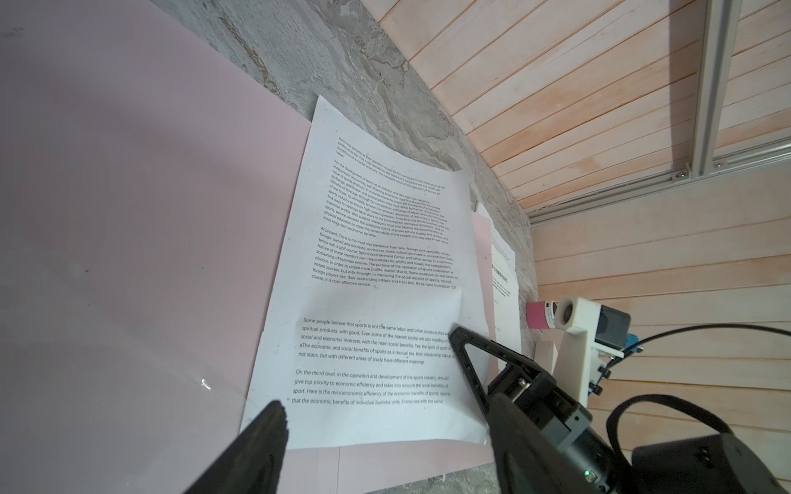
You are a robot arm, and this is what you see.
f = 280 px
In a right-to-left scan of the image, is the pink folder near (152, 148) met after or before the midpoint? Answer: after
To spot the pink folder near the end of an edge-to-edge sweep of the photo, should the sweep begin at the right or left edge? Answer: right
